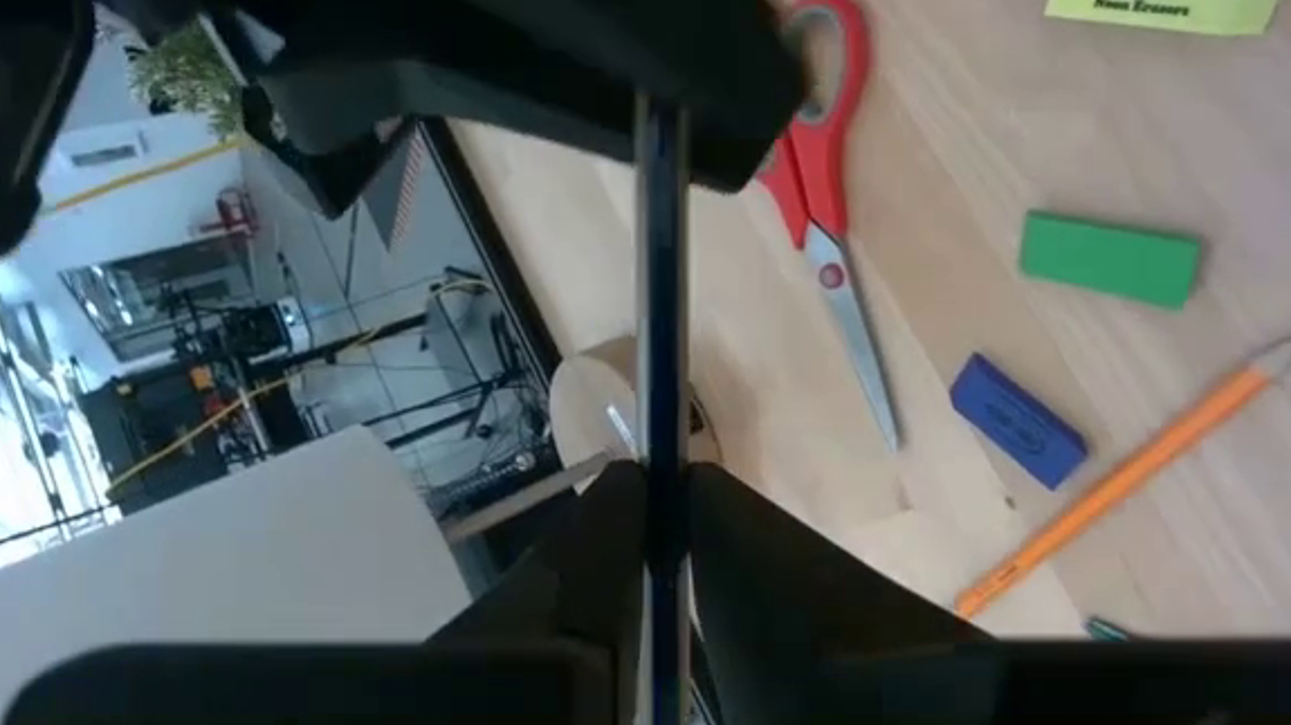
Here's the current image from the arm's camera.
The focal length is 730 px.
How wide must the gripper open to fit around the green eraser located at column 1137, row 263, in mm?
18
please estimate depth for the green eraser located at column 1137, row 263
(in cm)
20.3
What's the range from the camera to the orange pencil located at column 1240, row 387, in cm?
19.3
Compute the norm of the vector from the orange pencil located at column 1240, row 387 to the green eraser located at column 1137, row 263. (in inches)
1.6
